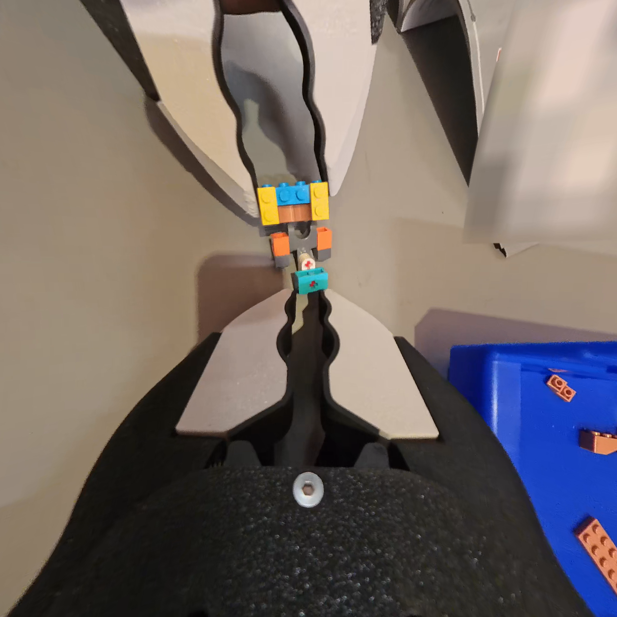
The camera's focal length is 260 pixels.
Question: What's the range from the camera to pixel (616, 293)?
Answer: About 178 millimeters.

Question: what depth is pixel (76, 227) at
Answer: 139 millimeters or so.

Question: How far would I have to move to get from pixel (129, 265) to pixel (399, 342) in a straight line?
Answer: About 142 millimeters, straight-line.

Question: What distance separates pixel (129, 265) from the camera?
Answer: Depth: 140 millimeters.

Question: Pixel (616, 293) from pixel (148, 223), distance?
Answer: Just about 305 millimeters.

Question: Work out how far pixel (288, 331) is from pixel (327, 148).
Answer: roughly 79 millimeters

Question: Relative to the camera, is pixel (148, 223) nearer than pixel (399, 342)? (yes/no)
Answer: no

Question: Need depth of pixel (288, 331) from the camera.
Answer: Roughly 101 millimeters.

